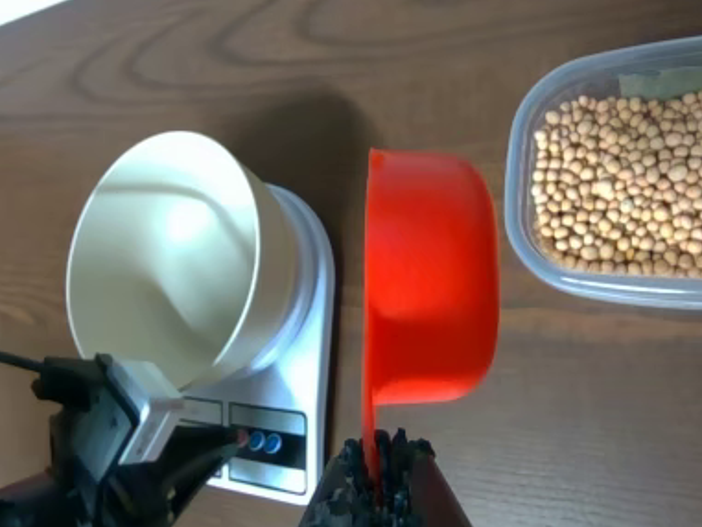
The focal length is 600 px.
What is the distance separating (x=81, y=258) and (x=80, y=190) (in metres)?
0.202

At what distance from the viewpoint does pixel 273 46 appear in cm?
49.4

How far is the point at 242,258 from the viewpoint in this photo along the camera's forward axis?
0.420 m

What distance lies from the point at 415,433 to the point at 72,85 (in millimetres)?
506

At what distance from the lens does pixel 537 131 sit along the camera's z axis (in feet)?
0.997

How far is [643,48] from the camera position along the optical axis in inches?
10.95

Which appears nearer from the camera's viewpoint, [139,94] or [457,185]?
[457,185]

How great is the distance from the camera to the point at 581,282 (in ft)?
0.897

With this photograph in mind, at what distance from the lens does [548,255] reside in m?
0.288

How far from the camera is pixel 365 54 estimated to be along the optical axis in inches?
17.61

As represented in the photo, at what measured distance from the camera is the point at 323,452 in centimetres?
39.7

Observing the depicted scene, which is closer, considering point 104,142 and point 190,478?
point 190,478

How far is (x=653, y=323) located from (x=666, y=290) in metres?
0.072

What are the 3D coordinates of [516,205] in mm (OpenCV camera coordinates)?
(82, -28, 294)

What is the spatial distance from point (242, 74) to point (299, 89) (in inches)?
2.55

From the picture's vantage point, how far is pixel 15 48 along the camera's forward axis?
2.280 feet

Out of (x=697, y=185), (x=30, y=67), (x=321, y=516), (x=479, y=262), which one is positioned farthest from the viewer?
(x=30, y=67)

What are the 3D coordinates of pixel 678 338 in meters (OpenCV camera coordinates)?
(0.175, 0.040, 0.312)

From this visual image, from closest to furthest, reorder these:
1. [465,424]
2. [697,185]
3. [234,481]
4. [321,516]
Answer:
[321,516] → [697,185] → [465,424] → [234,481]

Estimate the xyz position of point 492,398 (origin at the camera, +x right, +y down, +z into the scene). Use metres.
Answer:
(0.085, 0.082, 0.355)

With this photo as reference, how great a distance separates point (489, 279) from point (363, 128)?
0.352m

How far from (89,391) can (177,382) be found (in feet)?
0.270

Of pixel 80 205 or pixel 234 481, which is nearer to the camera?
pixel 234 481
